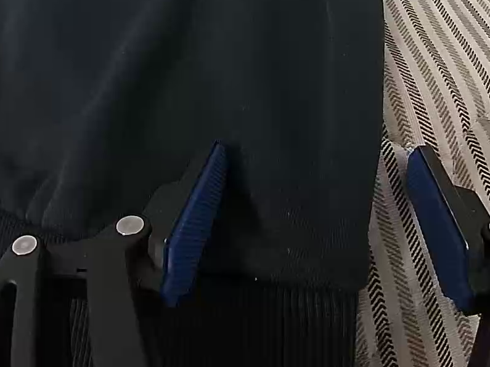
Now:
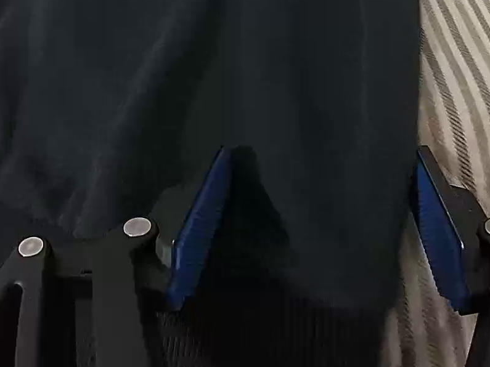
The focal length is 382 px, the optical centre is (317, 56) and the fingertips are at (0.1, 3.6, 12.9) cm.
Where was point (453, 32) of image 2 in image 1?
[416, 26]
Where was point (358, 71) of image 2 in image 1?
[323, 62]
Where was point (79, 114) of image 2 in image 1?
[52, 110]
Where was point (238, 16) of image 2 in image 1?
[207, 14]
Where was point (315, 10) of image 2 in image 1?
[281, 7]
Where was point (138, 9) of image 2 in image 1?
[111, 10]
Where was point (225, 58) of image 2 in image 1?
[195, 53]
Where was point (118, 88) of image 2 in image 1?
[91, 88]
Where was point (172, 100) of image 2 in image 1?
[144, 94]
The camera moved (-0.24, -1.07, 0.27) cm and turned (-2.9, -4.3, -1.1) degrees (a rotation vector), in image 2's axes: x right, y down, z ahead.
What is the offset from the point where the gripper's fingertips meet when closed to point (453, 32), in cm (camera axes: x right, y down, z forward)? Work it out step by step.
Same point in image 1: (416, 26)
Lens distortion: small
Corrected for the turn = (416, 26) rotated by (2.9, 4.3, 1.1) degrees = (449, 8)
Shift in y = 8 - 32 = -24 px
Pixels from centre = 8 - 56 = -48 px
Depth = (focal length * move down - pixels from centre * move ahead) / shift = (382 * (-1.07) - (-48) * 0.27) / (-24) = (-408.74 - (-12.96)) / (-24) = -395.78 / (-24) = 16.5 cm
Right of the camera ~ 6.1 cm
Down from the camera ~ -1.1 cm
Offset = (right, down, depth) - fingertips = (6.1, -1.1, 16.5) - (0.1, 3.6, 12.9) = (6.0, -4.7, 3.6) cm
Between the fingers? no
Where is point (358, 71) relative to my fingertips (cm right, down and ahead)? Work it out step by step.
Same point in image 1: (323, 62)
Lens distortion: small
Corrected for the turn = (323, 62) rotated by (2.9, 4.3, 1.1) degrees = (352, 43)
Shift in y = 43 - 71 = -28 px
Pixels from centre = 43 - 56 = -13 px
Depth = (focal length * move down - pixels from centre * move ahead) / shift = (382 * (-1.07) - (-13) * 0.27) / (-28) = (-408.74 - (-3.51)) / (-28) = -405.23 / (-28) = 14.5 cm
Right of the camera = (x - centre x) * depth / focal length = (358 - 317) * 14.5 / 382 = 1.6 cm
Down from the camera = (y - centre y) * depth / focal length = (71 - 56) * 14.5 / 382 = 0.6 cm
Offset = (right, down, depth) - fingertips = (1.6, 0.6, 14.5) - (0.1, 3.6, 12.9) = (1.5, -3.0, 1.6) cm
Between the fingers? no
